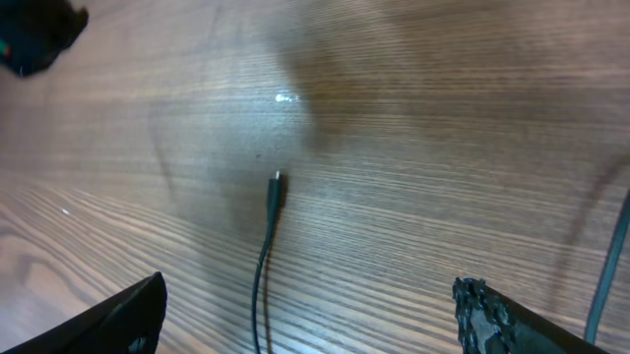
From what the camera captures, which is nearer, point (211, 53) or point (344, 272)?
point (344, 272)

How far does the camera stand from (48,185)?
0.451 metres

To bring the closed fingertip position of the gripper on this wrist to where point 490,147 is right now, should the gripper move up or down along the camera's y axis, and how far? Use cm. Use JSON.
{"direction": "up", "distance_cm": 5.1}

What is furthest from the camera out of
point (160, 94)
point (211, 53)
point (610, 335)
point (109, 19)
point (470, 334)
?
point (109, 19)

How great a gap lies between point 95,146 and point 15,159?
25.0 centimetres

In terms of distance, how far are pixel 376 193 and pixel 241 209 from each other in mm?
117

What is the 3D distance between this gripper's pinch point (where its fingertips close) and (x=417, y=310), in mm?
123

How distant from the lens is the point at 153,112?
35.4 cm

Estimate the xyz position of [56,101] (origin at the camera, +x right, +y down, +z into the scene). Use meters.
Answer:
(-0.389, -0.113, 0.482)

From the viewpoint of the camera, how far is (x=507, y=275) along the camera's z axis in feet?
0.559

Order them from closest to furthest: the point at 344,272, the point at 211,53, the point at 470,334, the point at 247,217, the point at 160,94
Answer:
the point at 470,334, the point at 344,272, the point at 247,217, the point at 211,53, the point at 160,94

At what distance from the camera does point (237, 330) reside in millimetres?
251

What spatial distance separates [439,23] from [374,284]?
0.581ft

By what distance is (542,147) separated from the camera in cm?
17.1

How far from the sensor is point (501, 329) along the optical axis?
7.3cm

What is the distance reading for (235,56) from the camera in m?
0.302

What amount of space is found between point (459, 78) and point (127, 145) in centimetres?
35.2

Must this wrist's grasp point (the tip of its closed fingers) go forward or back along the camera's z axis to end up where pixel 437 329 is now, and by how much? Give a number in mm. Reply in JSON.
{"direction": "forward", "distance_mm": 88}

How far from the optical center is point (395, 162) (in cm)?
21.0

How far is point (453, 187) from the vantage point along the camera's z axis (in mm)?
190

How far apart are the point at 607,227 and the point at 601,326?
47 mm

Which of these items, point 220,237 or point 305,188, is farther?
point 220,237

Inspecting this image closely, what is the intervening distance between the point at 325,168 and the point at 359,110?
4.9cm

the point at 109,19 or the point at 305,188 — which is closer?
the point at 305,188

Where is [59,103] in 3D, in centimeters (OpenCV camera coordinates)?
(-38.1, -10.9, 47.7)

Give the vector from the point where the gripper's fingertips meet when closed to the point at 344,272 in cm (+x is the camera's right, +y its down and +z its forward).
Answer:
(2.2, 3.1, 12.1)

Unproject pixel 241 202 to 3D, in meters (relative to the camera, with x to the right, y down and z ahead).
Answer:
(-0.059, 0.022, 0.270)
